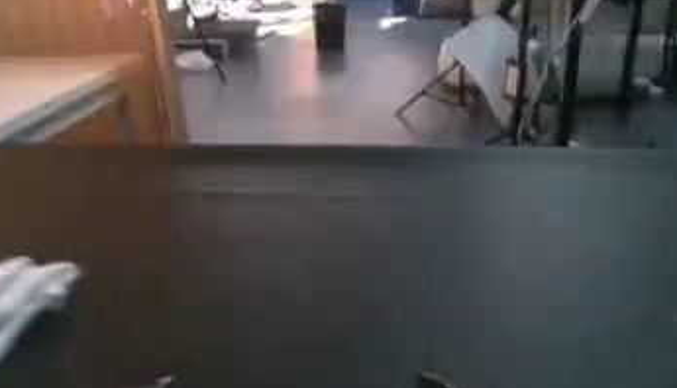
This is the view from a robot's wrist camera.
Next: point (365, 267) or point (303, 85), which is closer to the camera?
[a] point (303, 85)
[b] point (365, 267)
b
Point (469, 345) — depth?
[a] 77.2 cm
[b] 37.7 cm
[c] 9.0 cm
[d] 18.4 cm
b
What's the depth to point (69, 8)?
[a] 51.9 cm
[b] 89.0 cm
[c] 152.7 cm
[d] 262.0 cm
c
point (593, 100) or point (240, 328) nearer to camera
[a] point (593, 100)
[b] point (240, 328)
b
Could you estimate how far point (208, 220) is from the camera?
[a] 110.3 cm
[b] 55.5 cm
b
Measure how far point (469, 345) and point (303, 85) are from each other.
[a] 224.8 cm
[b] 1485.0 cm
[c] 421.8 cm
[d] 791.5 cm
c
